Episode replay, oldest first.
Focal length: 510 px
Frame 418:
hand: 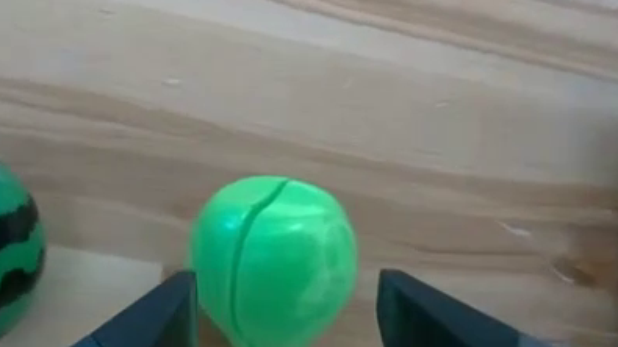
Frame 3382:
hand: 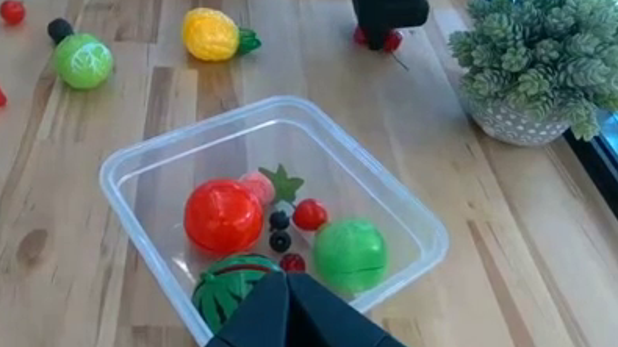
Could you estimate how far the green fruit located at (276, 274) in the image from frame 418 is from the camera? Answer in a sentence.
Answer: The green fruit located at (276, 274) in the image from frame 418 has a depth from the camera of 131 mm.
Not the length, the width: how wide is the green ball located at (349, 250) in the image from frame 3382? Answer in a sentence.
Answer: The green ball located at (349, 250) in the image from frame 3382 is roughly 45 mm across.
